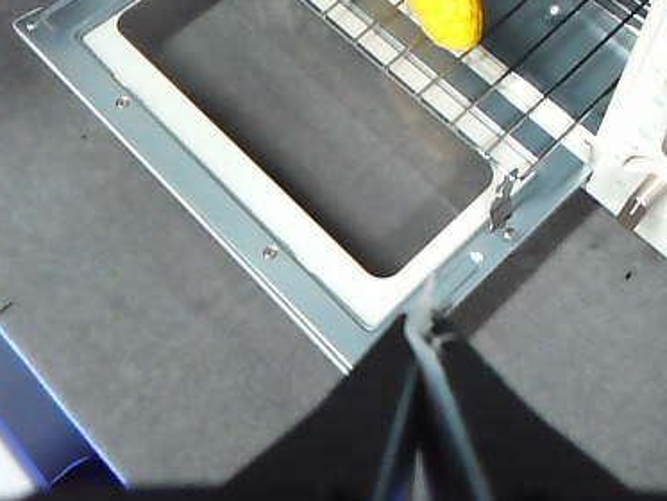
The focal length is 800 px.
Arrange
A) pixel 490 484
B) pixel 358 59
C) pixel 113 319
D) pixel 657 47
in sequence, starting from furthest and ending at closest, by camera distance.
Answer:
pixel 358 59
pixel 113 319
pixel 657 47
pixel 490 484

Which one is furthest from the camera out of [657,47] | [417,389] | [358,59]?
[358,59]

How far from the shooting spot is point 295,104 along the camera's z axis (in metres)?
0.484

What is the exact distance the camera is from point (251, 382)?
1.411ft

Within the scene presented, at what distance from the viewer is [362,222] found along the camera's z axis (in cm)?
45.4

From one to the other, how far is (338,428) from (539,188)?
1.127 feet

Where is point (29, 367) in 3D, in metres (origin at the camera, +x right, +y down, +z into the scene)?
(-0.154, 0.059, 0.442)

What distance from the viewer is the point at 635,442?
15.72 inches

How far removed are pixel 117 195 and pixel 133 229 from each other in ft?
0.078

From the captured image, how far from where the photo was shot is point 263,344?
0.436 m

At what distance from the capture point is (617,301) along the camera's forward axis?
0.424 metres

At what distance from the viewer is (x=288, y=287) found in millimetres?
406

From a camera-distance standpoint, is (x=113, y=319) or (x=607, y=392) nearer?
(x=607, y=392)

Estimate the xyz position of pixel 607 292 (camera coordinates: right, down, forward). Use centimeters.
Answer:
(14.8, 2.3, 42.7)

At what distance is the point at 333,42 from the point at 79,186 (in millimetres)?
171

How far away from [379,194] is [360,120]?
1.94 inches

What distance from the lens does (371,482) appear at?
0.271ft

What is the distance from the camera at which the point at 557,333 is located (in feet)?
1.385

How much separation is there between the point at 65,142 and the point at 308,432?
432 mm

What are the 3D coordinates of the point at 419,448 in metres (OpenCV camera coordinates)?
(0.012, 0.028, 0.117)

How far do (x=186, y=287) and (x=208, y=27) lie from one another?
6.69 inches

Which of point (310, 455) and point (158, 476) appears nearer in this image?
point (310, 455)

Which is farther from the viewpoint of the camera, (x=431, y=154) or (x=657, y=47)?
(x=431, y=154)
